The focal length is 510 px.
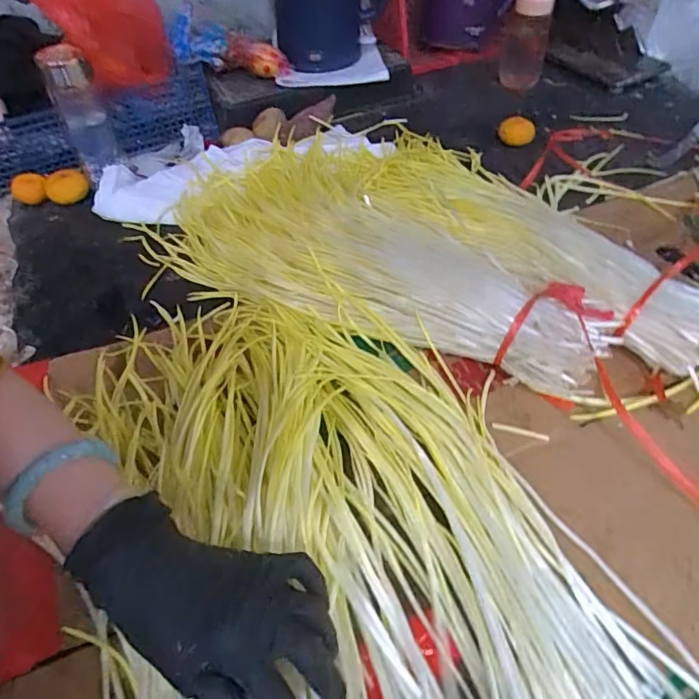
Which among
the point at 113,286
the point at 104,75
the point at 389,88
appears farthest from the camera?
the point at 389,88

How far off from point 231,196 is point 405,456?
0.454 m

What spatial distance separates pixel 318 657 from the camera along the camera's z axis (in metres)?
0.318

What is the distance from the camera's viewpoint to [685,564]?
1.288 feet

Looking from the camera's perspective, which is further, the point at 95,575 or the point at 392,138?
the point at 392,138

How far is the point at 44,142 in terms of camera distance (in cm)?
73.4

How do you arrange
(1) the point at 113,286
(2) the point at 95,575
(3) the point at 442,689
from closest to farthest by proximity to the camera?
(2) the point at 95,575
(3) the point at 442,689
(1) the point at 113,286

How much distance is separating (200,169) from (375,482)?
55.4 cm

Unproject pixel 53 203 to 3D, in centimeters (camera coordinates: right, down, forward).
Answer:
(-43.5, -21.6, 74.4)

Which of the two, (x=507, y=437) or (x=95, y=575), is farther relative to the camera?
(x=507, y=437)

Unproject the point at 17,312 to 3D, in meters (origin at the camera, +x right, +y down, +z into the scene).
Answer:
(-0.403, -0.046, 0.624)

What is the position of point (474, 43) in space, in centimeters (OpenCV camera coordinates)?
(25.1, -61.4, 97.9)

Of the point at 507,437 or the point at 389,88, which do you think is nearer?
the point at 507,437

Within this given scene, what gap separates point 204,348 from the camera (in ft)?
1.768

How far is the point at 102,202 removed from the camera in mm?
707

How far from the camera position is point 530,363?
46.2 centimetres

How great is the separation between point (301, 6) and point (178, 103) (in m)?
0.365

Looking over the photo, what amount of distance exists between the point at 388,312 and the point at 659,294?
0.859ft

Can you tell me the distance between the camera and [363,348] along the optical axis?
0.534 meters

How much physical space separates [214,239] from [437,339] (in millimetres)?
329

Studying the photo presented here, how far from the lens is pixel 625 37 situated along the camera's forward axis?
2.873 ft

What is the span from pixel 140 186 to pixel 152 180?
0.74 inches

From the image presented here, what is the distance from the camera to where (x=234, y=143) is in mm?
799
